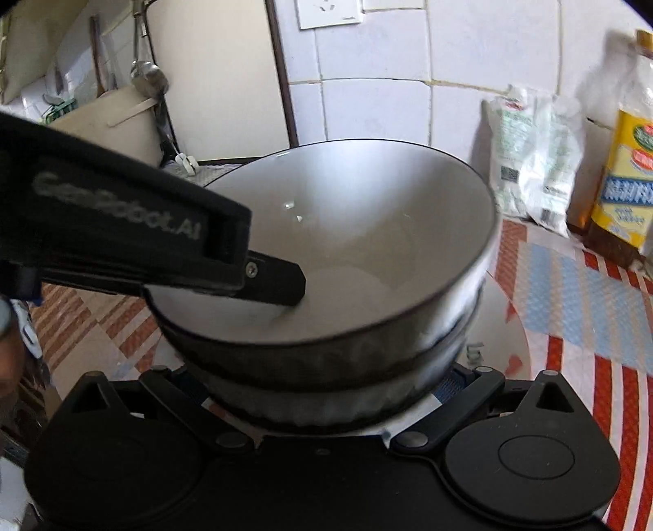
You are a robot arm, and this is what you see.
### Depth-wise, how much farther is the surface at x=221, y=41 than the surface at x=63, y=326?
A. 52 mm
B. 85 mm
B. 85 mm

### The surface at x=538, y=292 — depth?
A. 411 mm
B. 204 mm
B. 204 mm

### i need the depth for the surface at x=74, y=363
A. 207 mm
B. 138 mm
A. 207 mm

### If you measured straight from the surface at x=172, y=128 to the surface at x=403, y=123 with a ruler, what would you get?
A. 431 mm
B. 873 mm
A. 431 mm

### nearer the camera? the surface at x=381, y=522 or the surface at x=172, y=128
A. the surface at x=172, y=128
B. the surface at x=381, y=522
B. the surface at x=381, y=522

